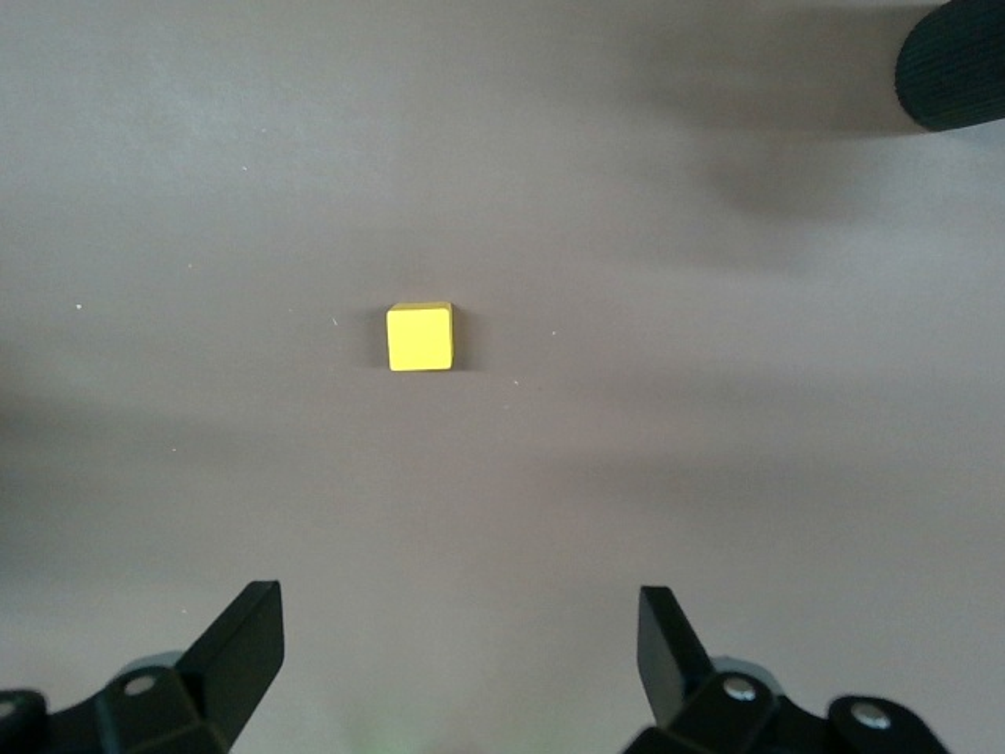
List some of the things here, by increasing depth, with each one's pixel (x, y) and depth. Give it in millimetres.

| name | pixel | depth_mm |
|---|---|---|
| dark green cylinder | [950, 74] | 429 |
| yellow cube | [420, 335] | 487 |

